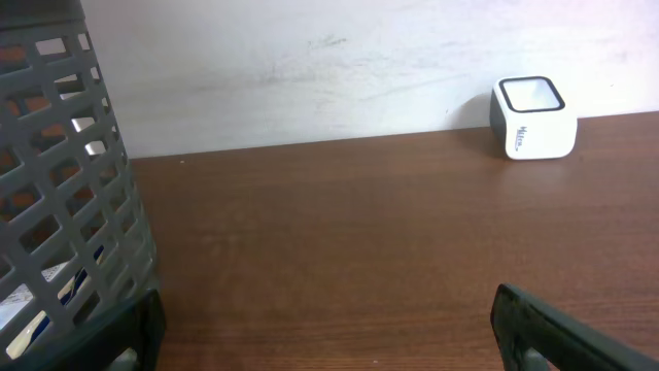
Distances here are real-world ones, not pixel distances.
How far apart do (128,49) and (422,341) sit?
2.092ft

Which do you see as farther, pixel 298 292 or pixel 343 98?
pixel 343 98

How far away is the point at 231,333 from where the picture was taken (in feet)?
0.961

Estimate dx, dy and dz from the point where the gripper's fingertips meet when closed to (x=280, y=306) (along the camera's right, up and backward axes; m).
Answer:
(-0.046, -0.079, -0.217)

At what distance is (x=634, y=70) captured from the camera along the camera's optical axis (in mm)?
538

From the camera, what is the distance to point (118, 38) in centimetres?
56.7

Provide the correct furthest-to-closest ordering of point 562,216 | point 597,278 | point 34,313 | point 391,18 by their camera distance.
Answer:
point 391,18
point 562,216
point 597,278
point 34,313

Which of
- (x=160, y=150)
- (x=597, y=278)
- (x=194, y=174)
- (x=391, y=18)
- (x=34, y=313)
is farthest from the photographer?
(x=160, y=150)

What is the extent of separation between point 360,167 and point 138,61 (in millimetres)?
435

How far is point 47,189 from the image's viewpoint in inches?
7.83

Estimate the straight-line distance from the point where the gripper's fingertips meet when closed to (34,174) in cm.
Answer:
19.8

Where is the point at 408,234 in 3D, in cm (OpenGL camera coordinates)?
(8.7, -5.4, -37.6)

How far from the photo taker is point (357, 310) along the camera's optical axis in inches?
11.69

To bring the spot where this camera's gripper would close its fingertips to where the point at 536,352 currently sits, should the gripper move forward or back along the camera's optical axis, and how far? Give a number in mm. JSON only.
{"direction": "back", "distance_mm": 21}

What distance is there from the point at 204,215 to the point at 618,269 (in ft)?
1.527

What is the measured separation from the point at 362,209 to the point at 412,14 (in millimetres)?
322

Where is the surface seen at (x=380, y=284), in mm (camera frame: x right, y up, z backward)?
(48, -94, -319)

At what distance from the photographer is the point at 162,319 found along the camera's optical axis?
0.097 m

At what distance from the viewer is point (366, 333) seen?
0.908 feet

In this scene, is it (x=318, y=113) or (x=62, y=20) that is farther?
(x=318, y=113)

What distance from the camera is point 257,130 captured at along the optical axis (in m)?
0.638

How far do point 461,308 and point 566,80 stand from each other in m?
0.479

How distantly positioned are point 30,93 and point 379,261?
11.93 inches

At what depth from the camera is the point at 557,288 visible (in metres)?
0.290

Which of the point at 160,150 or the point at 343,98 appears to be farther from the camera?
the point at 160,150

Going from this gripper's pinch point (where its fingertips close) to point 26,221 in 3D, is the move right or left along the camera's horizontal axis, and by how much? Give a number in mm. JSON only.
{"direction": "left", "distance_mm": 169}

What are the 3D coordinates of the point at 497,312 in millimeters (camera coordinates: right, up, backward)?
(46, -35, -91)
